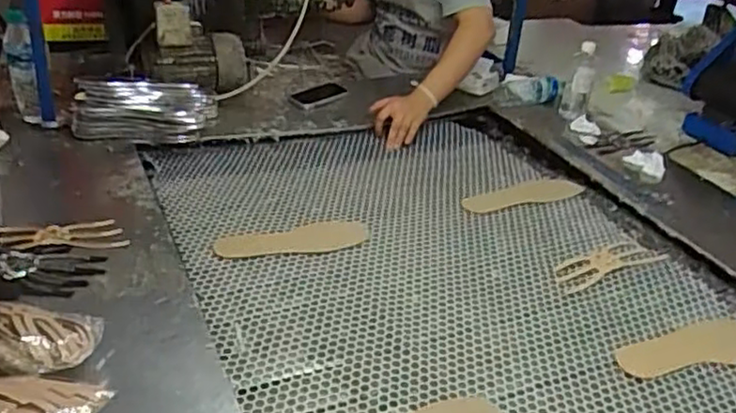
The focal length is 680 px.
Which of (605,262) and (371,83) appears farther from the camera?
(371,83)

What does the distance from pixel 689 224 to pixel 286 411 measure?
2.833 feet

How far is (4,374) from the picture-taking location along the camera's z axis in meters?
0.738

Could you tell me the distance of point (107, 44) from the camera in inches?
68.63

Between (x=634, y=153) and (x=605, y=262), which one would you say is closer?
(x=605, y=262)

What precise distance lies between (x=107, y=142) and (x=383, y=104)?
0.600 metres

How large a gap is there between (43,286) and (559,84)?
46.91 inches

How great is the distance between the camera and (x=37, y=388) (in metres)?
0.720

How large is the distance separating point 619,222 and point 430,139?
47.0cm

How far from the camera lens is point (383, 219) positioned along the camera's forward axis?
1259 millimetres

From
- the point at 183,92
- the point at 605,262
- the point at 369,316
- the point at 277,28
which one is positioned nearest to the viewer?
the point at 369,316

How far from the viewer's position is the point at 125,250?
104.8cm

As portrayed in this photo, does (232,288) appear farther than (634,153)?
No

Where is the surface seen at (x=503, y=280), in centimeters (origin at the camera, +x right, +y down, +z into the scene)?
(22.0, 12.0, 110.8)

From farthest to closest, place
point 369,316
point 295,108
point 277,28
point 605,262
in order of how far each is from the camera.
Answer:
point 277,28 > point 295,108 > point 605,262 > point 369,316

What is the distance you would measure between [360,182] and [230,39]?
46.7cm

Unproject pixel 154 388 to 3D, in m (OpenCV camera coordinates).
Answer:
(-0.259, 0.220, 0.829)

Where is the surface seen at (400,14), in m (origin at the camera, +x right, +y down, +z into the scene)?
(0.086, -0.509, 1.810)

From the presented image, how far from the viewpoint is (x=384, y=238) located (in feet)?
3.915

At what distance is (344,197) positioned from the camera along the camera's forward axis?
52.15 inches

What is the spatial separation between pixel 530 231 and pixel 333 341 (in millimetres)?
456

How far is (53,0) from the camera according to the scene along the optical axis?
173.5 centimetres

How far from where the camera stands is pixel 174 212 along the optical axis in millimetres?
1202
